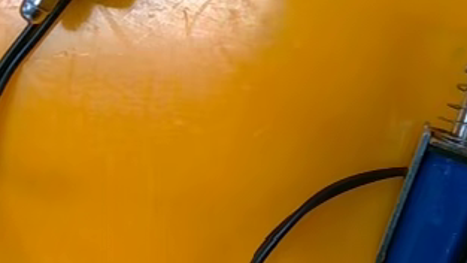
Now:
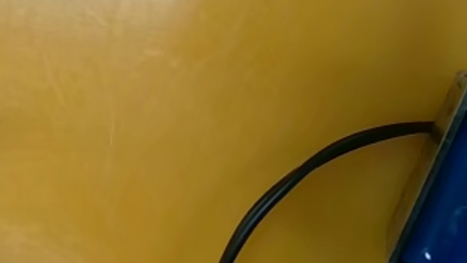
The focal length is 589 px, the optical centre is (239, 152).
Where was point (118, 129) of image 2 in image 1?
[155, 184]
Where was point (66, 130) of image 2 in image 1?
[114, 187]
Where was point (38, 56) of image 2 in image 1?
[91, 129]
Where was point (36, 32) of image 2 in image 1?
[89, 111]
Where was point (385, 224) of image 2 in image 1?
[377, 253]
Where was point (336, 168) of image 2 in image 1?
[332, 207]
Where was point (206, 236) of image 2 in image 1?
out of view
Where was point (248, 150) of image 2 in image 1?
[259, 196]
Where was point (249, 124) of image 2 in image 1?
[259, 175]
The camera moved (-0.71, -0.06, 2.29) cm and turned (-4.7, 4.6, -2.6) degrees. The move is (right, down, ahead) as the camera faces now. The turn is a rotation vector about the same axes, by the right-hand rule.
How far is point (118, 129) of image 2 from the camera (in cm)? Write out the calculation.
In image 1: (155, 184)
Lens distortion: small
With the camera's turn undone = (155, 184) rotated by (4.7, -4.6, 2.6) degrees = (106, 131)
Parallax in x = 106 - 118 = -12 px
Pixels from centre = 106 - 239 = -133 px
Depth = (focal length × move right - pixels from centre × move ahead) / parallax = (589 × (-0.71) - (-133) × 2.29) / (-12) = (-418.19 - (-304.57)) / (-12) = -113.62 / (-12) = 9.5 cm
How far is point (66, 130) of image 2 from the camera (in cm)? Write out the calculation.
In image 1: (114, 187)
Lens distortion: small
With the camera's turn undone = (114, 187) rotated by (4.7, -4.6, 2.6) degrees = (63, 132)
Parallax in x = 63 - 66 = -3 px, too small to triangulate
Depth ≈ 9.7 cm
